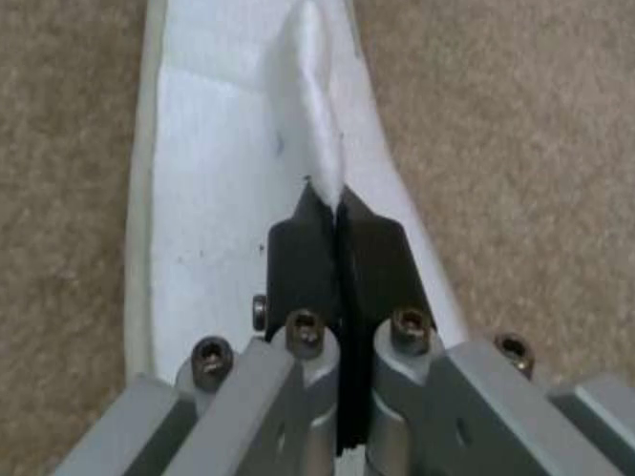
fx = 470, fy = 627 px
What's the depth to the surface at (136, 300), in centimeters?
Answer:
14.0 centimeters or so.
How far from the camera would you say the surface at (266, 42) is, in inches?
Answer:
The depth is 7.5 inches.
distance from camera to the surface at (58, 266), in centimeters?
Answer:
I'd estimate 13.6 centimeters.
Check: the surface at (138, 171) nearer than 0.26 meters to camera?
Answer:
yes
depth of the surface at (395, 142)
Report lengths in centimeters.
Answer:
About 21.0 centimeters.
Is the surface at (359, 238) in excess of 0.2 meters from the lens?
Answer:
no
